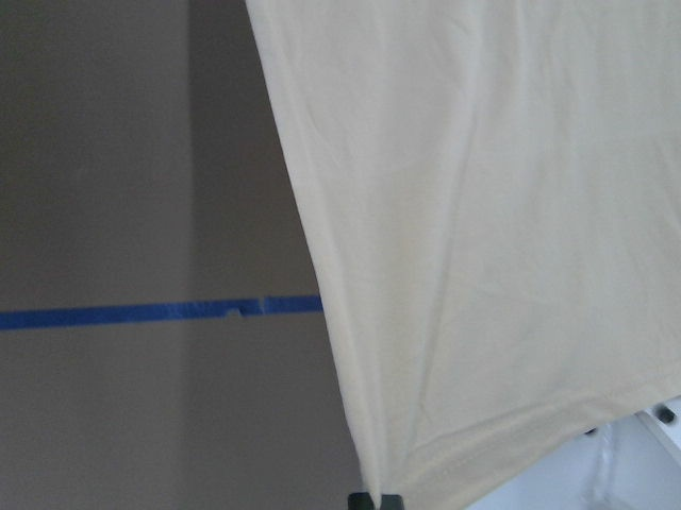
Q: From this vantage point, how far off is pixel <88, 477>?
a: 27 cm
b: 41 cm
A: a: 27 cm
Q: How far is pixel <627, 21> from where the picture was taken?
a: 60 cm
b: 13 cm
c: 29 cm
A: c: 29 cm
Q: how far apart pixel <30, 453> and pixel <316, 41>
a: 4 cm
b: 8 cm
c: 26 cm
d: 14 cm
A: c: 26 cm
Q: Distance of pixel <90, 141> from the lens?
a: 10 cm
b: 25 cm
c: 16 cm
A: b: 25 cm
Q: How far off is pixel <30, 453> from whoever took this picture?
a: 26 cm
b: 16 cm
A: a: 26 cm
